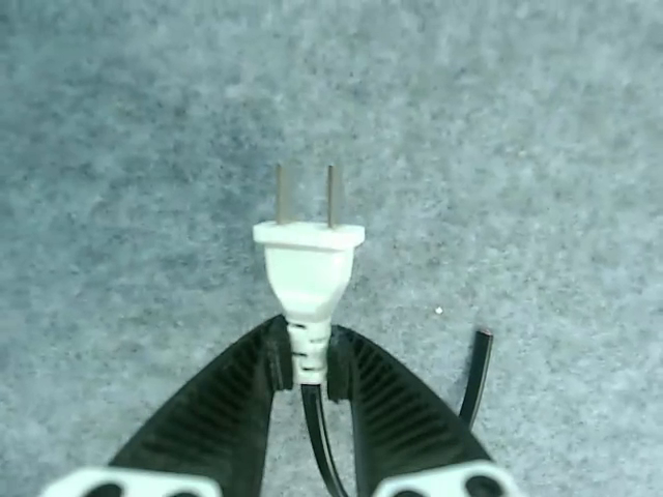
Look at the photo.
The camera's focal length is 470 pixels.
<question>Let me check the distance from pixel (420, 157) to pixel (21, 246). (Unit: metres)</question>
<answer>About 0.120 metres</answer>
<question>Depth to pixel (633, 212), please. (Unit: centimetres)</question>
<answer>About 13.8 centimetres</answer>
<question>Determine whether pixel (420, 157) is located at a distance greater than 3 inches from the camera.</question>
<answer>Yes</answer>
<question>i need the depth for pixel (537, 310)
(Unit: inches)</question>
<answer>About 5.8 inches</answer>
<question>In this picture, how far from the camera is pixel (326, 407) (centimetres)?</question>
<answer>About 15.5 centimetres</answer>
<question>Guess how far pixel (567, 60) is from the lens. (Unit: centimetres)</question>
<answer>About 12.6 centimetres</answer>
